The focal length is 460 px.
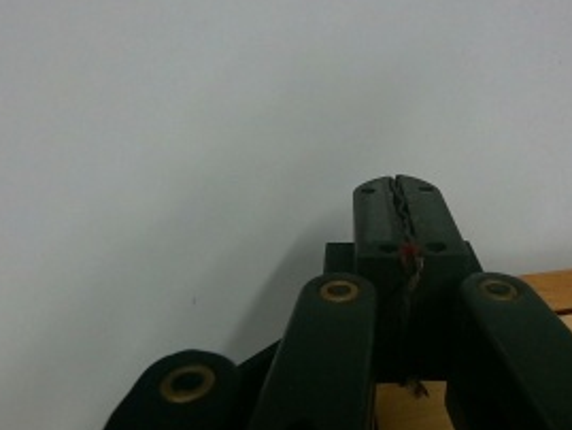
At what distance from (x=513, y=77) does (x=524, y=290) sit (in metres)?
0.101

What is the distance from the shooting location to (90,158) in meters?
0.155

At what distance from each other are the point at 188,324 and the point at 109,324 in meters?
0.022

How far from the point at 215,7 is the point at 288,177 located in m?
0.078

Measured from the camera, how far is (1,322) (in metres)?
0.138

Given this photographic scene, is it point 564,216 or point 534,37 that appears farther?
point 534,37

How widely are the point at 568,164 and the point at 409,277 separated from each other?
0.277 feet

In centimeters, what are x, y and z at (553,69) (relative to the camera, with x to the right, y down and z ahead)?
(8.8, -4.8, 14.0)

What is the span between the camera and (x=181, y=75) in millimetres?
163

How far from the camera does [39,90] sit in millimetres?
170

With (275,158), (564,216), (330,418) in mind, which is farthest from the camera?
(275,158)

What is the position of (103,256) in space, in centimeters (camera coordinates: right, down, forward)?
(-5.2, 1.2, 14.1)

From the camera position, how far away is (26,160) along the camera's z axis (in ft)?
0.521

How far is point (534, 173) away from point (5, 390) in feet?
0.512

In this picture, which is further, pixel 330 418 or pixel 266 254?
pixel 266 254

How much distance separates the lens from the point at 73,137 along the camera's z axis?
0.523ft

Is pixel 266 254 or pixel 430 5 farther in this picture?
pixel 430 5

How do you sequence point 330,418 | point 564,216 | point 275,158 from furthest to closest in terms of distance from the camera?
point 275,158, point 564,216, point 330,418

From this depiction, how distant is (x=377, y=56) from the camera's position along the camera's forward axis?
0.503ft

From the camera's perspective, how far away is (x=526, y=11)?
0.151 m

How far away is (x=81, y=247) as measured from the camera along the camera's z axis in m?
0.143

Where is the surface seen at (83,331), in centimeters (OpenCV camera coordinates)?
(-5.4, 3.1, 13.3)

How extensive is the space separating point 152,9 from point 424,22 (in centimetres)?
10.1
